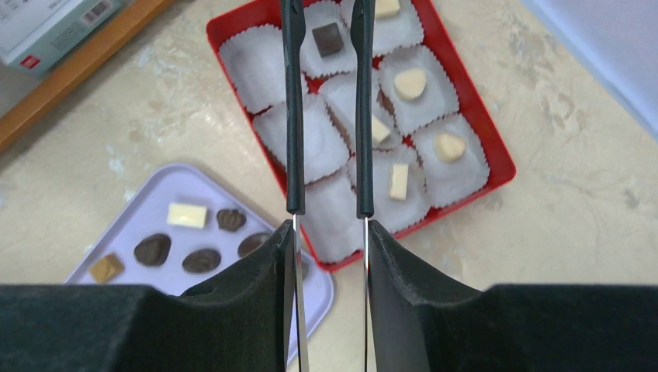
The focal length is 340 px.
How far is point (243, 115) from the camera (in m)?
0.352
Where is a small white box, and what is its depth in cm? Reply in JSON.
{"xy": [44, 25], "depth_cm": 29.3}
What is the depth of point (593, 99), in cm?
37.6
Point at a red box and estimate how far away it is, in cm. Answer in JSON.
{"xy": [257, 17], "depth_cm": 32.0}
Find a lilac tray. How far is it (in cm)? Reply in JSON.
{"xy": [177, 185], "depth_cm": 34.1}
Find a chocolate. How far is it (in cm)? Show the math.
Pixel: (151, 249)
Opposite edges: (147, 266), (155, 234)
Apparent size = √((155 − 147)² + (266 − 234)²) = 33 px
Physical size ≈ 3.1 cm
Distance from the camera = focal length × physical size ÷ apparent size = 340 × 3.1 ÷ 33 = 31.9 cm
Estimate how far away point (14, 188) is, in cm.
33.5
